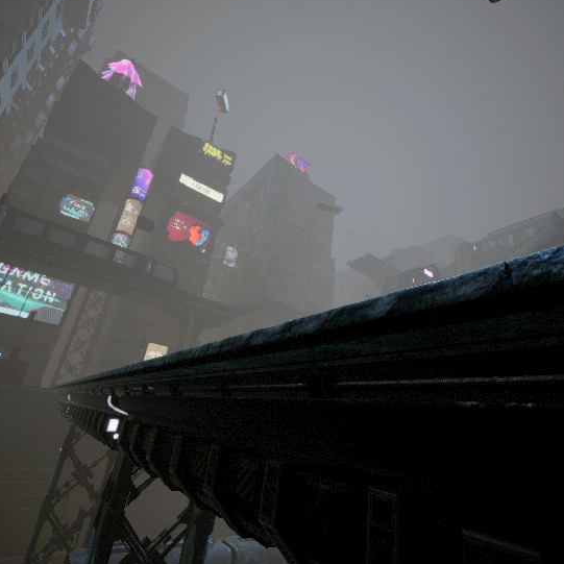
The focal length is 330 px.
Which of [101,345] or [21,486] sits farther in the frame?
[101,345]

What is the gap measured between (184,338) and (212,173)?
31.2m

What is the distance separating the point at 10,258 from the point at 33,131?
61742 millimetres

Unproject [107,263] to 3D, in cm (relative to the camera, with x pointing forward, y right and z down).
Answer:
(3604, -1828, -199)

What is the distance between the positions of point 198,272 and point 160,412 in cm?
4614

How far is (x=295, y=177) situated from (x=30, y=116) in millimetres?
57626

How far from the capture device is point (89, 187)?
4773 centimetres

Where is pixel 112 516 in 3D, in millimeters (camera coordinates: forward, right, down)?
(8455, -4211, 5837)

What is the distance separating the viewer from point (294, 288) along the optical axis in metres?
62.4

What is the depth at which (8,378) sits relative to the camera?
29.3 metres

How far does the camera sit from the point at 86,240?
116 feet

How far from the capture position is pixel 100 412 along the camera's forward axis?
13.0 metres

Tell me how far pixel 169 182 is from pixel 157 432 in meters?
55.0

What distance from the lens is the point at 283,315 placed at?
48720 millimetres

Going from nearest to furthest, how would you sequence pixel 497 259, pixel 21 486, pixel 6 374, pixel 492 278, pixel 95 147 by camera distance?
pixel 492 278 < pixel 21 486 < pixel 6 374 < pixel 95 147 < pixel 497 259

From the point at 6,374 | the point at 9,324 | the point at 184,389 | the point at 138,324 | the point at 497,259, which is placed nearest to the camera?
the point at 184,389

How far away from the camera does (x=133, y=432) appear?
7450mm

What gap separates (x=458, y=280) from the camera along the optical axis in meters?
1.25

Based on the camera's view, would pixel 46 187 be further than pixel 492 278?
Yes

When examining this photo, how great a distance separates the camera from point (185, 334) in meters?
41.9

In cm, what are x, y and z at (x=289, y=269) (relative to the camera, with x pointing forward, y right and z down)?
(6280, 150, -237)

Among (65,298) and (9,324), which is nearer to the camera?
(9,324)

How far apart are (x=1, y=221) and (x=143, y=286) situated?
1324 centimetres
